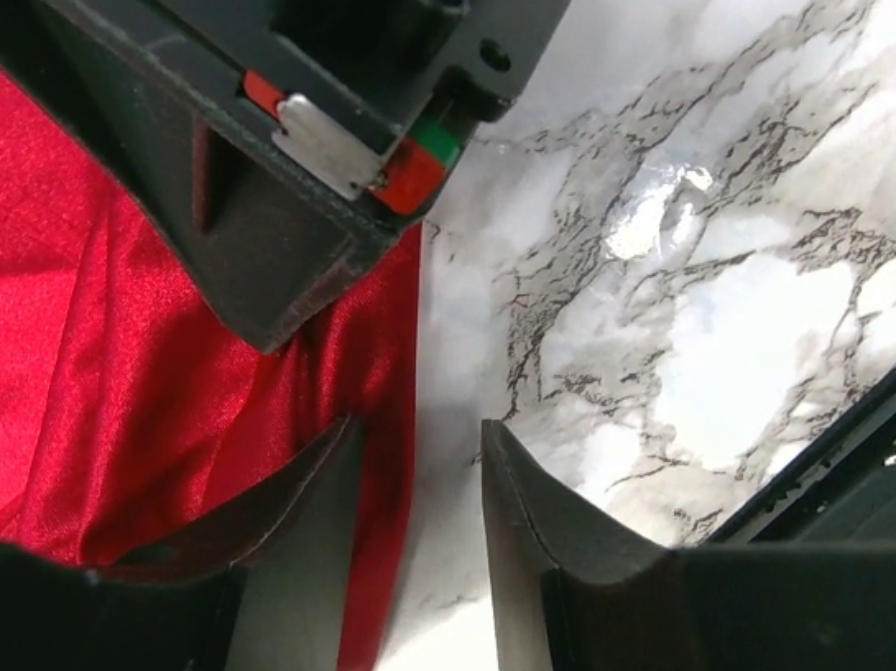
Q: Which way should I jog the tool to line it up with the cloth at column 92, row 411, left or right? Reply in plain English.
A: The answer is left.
